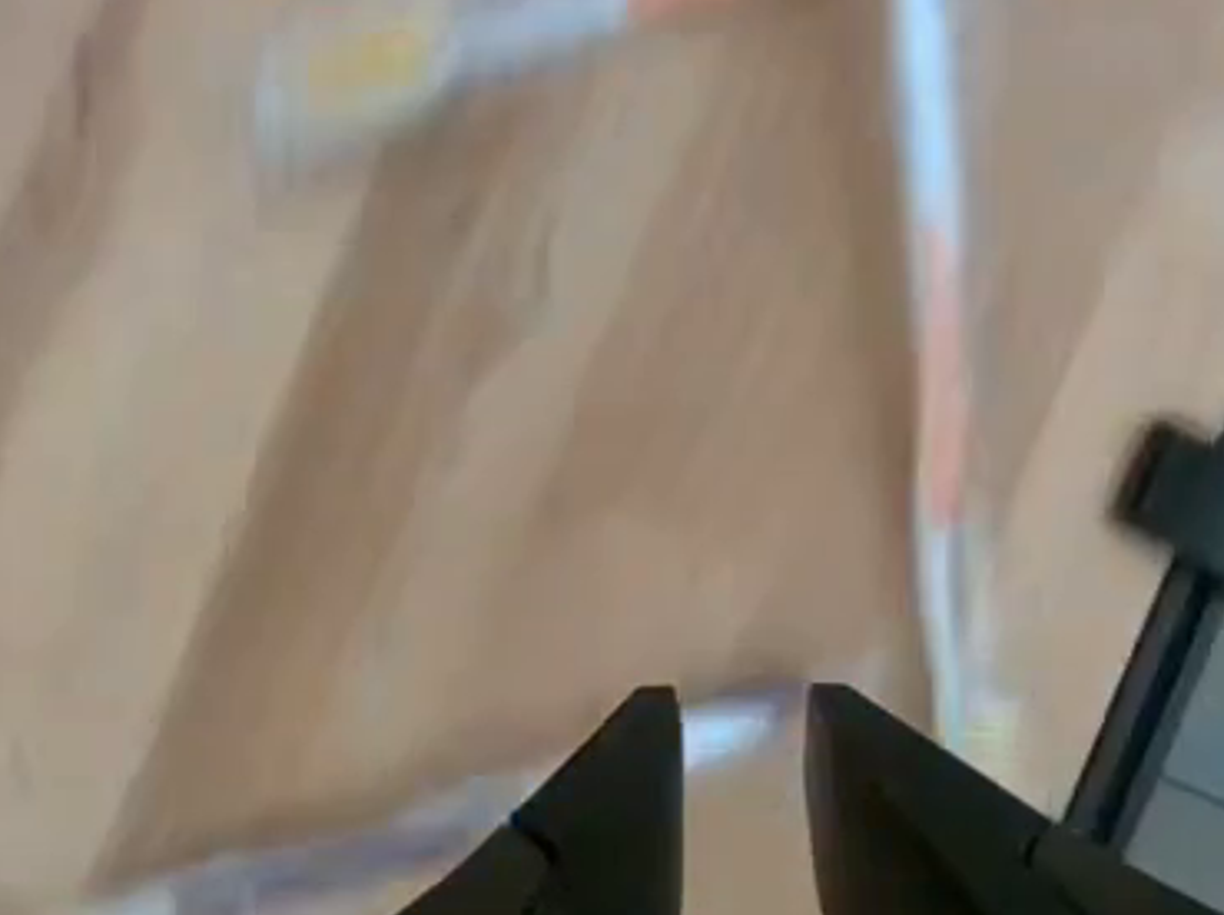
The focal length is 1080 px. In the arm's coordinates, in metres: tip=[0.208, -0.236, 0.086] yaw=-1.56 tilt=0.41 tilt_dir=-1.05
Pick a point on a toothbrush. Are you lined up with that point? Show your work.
Toothbrush: pixel (356, 74)
Going straight down, the gripper lands at: (519, 570)
Offset right in the picture ≈ -0.024 m
Offset up in the picture ≈ 0.083 m
Picture right, in the arm's axes = (cos(yaw), sin(yaw)) = (cos(-1.56), sin(-1.56)) = (0.011, -1.000)
Picture up, in the arm's axes = (-sin(yaw), cos(yaw)) = (1.000, 0.011)
Move = offset right · picture right + offset up · picture up = -0.024 · (0.011, -1.000) + 0.083 · (1.000, 0.011) = (0.083, 0.025) m
Goal = tip + move = (0.208, -0.236) + (0.083, 0.025) = (0.291, -0.211) m
Distance to move = √(0.083² + 0.025²) = 0.087 m
Lined up (within 0.02 m)? 0.087 ≥ 0.02, so no
